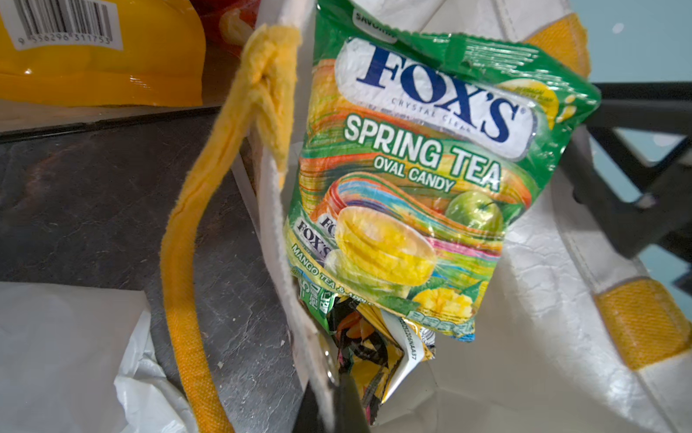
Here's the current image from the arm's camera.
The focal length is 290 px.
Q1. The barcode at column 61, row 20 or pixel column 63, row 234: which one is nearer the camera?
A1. the barcode at column 61, row 20

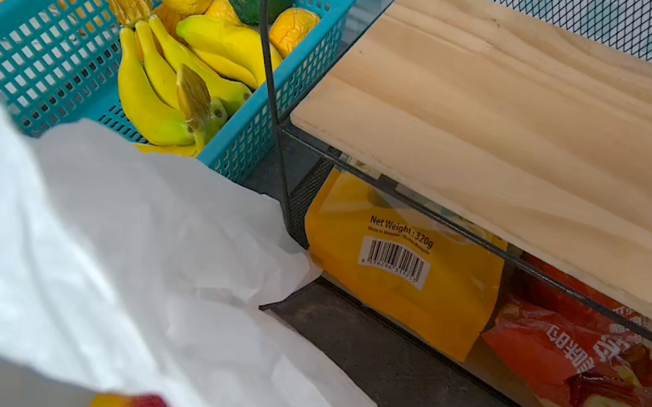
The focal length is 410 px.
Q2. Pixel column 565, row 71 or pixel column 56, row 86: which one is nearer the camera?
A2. pixel column 565, row 71

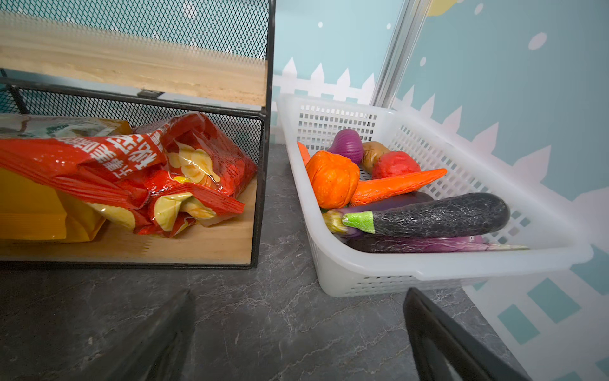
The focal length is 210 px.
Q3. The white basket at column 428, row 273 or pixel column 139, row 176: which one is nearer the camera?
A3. the white basket at column 428, row 273

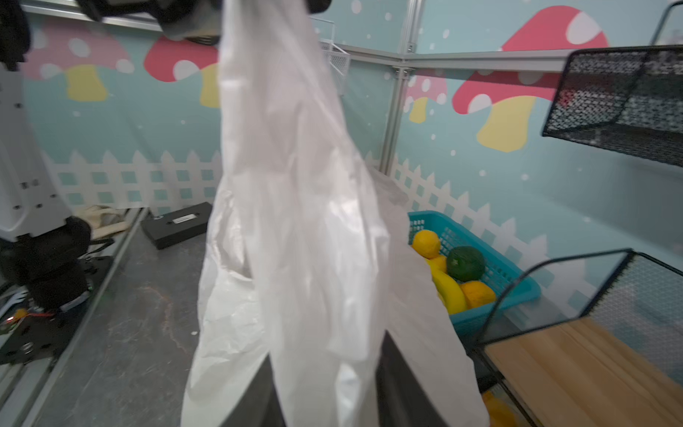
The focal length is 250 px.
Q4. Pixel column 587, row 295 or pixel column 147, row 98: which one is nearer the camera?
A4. pixel column 587, row 295

